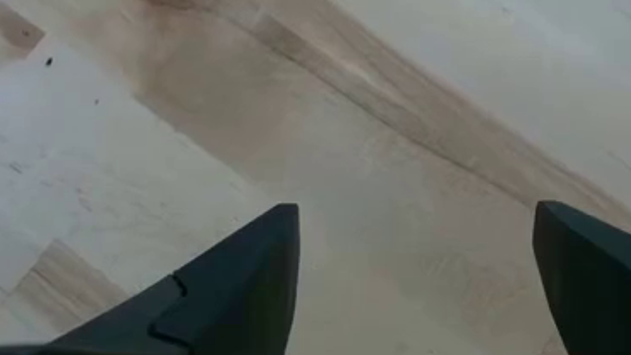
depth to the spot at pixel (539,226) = 104 mm.
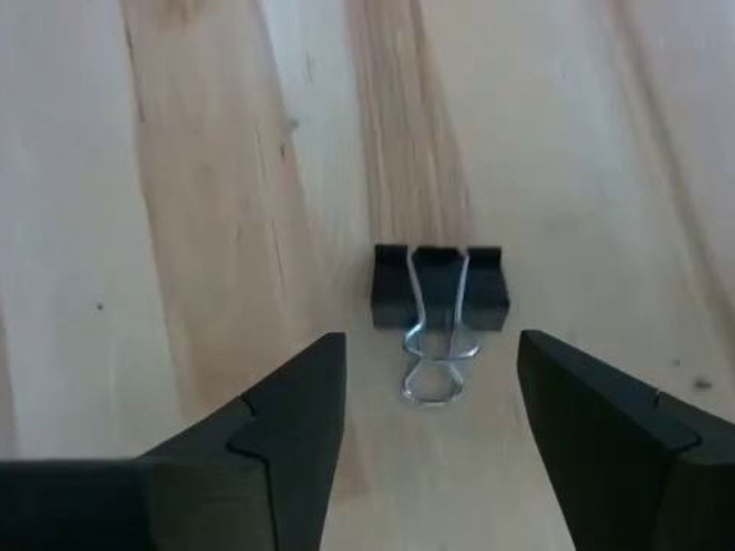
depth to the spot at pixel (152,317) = 140 mm.
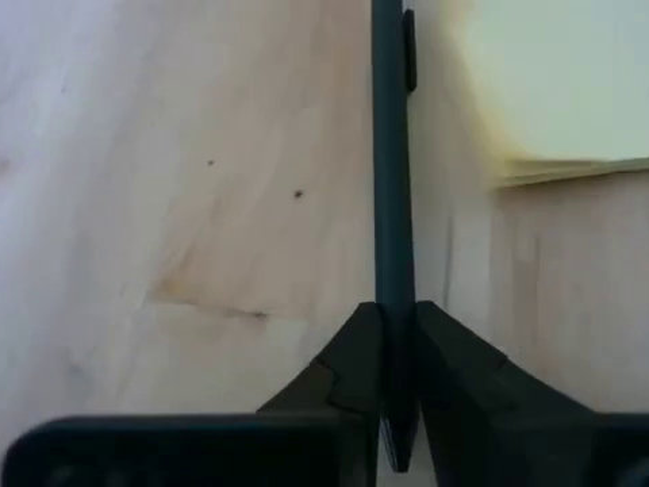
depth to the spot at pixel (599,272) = 91 mm.
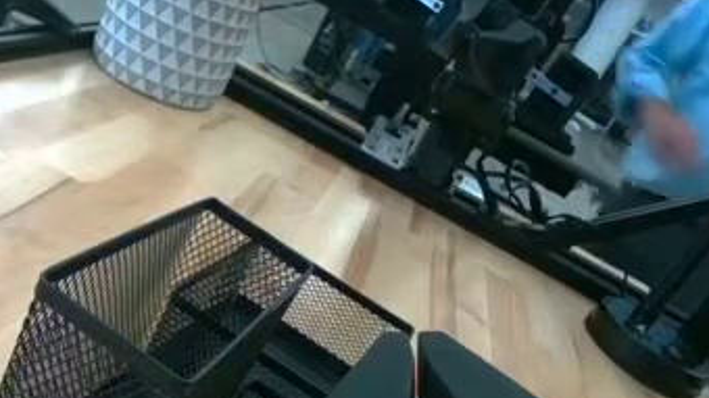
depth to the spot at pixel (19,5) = 524 mm.
